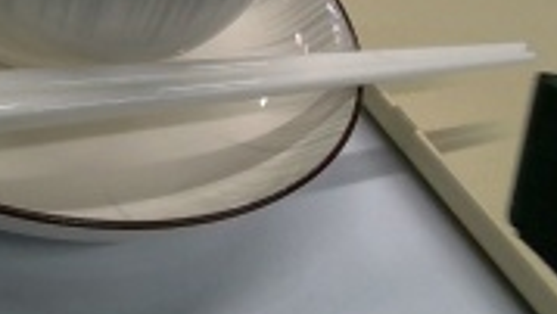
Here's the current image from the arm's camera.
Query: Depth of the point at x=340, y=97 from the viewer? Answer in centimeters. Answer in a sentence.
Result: I'd say 19.7 cm.
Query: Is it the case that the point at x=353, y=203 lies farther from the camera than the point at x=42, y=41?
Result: yep
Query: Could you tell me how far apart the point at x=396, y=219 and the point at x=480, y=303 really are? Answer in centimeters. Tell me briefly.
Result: Looks like 3.1 cm.
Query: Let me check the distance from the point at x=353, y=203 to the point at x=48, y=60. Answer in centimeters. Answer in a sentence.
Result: I get 10.2 cm.
